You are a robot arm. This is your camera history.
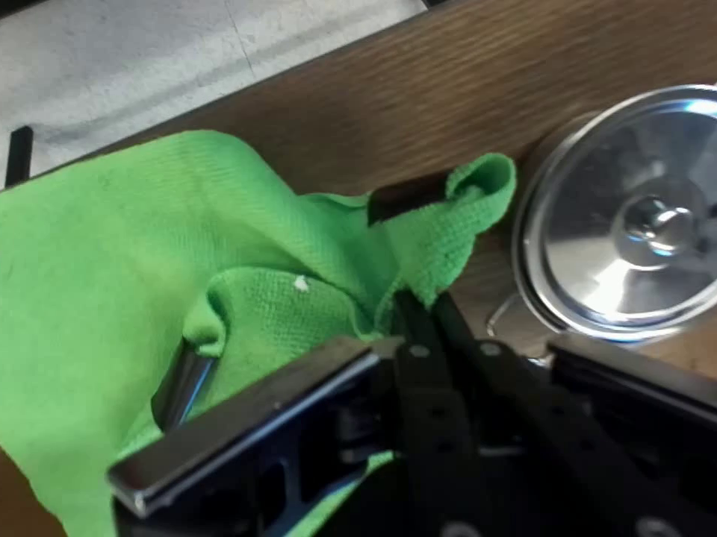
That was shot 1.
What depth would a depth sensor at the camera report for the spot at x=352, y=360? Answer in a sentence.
From the viewpoint of this photo, the spot at x=352, y=360 is 11.6 centimetres away.

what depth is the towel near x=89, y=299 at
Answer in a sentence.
The estimated depth of the towel near x=89, y=299 from the camera is 21.6 centimetres.

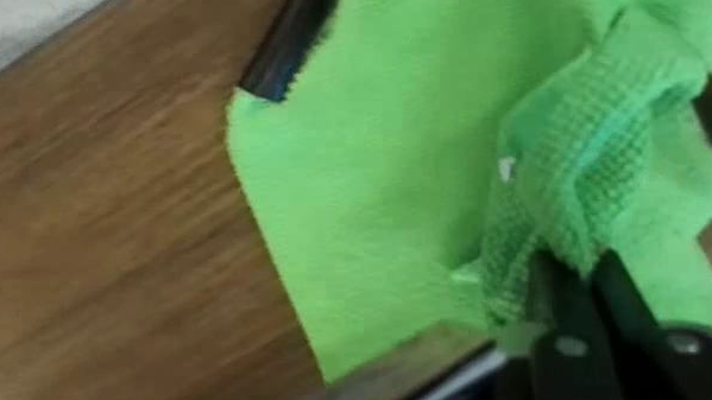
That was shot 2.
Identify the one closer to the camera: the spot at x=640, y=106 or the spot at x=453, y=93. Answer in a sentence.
In the depth comparison of the spot at x=640, y=106 and the spot at x=453, y=93, the closer one is the spot at x=640, y=106.

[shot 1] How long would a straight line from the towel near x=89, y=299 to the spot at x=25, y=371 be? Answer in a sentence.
From the towel near x=89, y=299 to the spot at x=25, y=371 it is 4.6 centimetres.

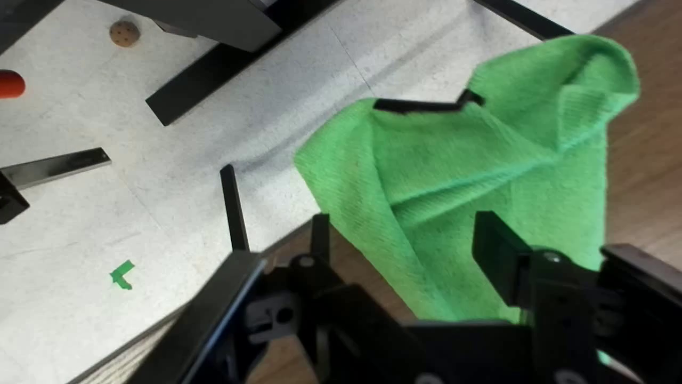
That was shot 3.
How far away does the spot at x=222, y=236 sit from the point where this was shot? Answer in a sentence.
The spot at x=222, y=236 appears at a camera distance of 93.2 centimetres.

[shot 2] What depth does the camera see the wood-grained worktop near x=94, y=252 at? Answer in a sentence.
Measured from the camera, the wood-grained worktop near x=94, y=252 is 25.3 centimetres away.

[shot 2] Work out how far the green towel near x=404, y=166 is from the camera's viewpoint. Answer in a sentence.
The range from the camera to the green towel near x=404, y=166 is 23.9 centimetres.

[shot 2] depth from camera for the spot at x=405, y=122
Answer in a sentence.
The z-distance from the camera to the spot at x=405, y=122 is 23.5 centimetres.

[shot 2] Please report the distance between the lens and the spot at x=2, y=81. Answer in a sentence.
The spot at x=2, y=81 has a depth from the camera of 23.9 centimetres.

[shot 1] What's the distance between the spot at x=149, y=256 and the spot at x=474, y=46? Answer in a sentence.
In the real scene, the spot at x=149, y=256 and the spot at x=474, y=46 are separated by 14.5 centimetres, point to point.

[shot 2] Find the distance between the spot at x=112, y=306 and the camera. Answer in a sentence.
The distance from the camera to the spot at x=112, y=306 is 25.8 centimetres.

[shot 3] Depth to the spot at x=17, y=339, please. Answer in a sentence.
The camera sees the spot at x=17, y=339 at a depth of 102.9 centimetres.

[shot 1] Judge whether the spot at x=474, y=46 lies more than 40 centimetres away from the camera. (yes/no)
No.

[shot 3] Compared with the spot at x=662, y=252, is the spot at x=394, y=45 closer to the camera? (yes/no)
No.

